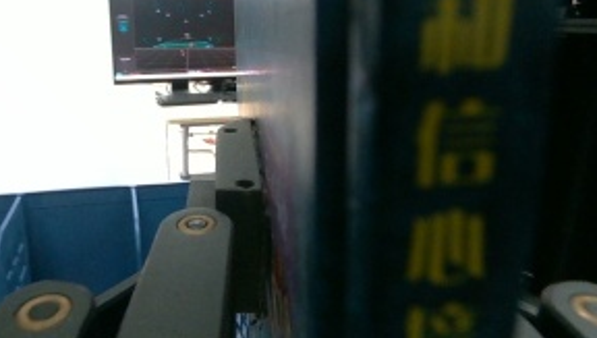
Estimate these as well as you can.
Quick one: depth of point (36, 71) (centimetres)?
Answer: 139.6 cm.
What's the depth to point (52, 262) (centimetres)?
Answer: 33.1 cm.
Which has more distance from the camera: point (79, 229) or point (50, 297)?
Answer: Point (79, 229).
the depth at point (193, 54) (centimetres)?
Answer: 174.1 cm.
